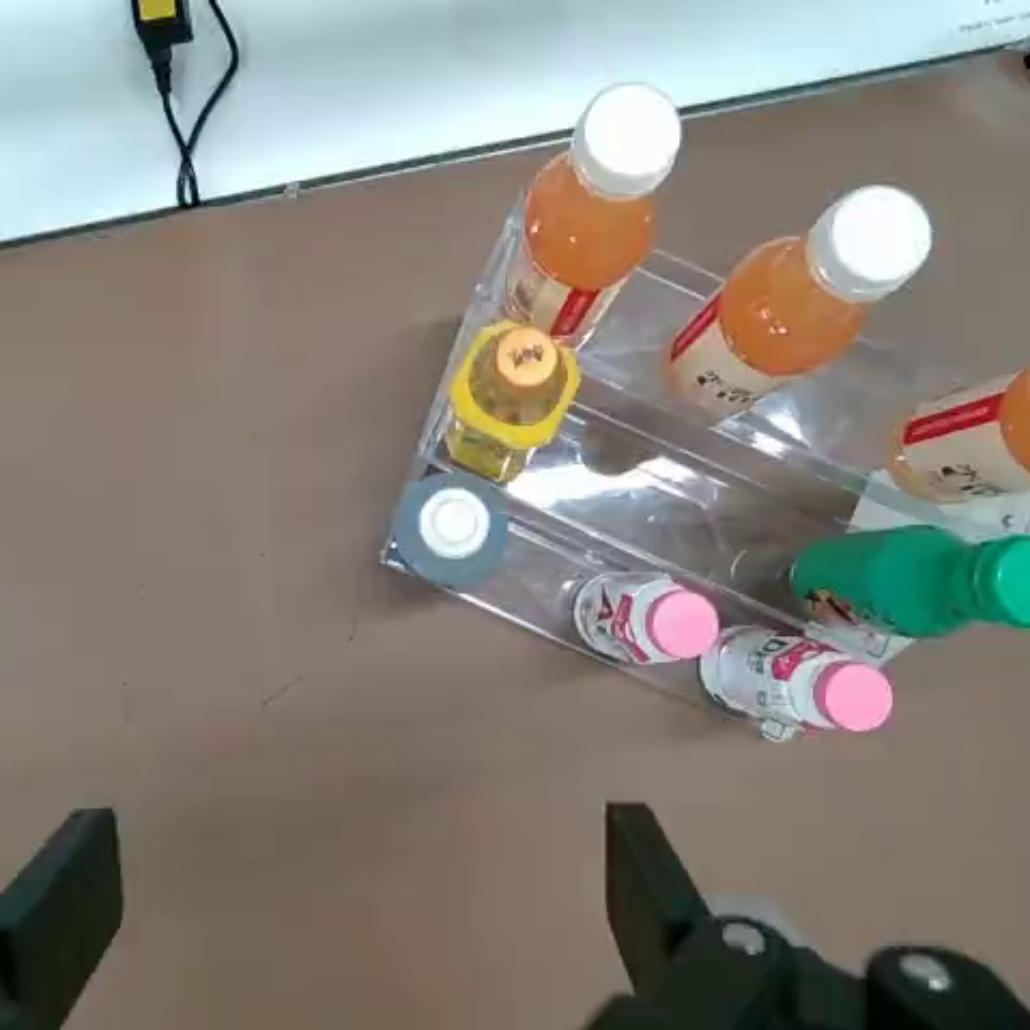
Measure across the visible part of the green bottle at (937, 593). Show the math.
Real size ≈ 5.8 cm
Endpoints: (937, 530), (937, 635)
Size in pixels = 635 - 530 = 105 px
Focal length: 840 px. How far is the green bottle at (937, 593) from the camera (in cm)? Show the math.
Depth = focal length × real size / size in pixels = 840 × 5.8 / 105 = 46.4 cm
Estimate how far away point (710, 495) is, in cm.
66.1
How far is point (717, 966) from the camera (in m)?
0.091
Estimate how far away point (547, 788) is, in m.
0.671
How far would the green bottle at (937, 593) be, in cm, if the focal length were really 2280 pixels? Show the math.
Depth = focal length × real size / size in pixels = 2280 × 5.8 / 105 = 125.9 cm
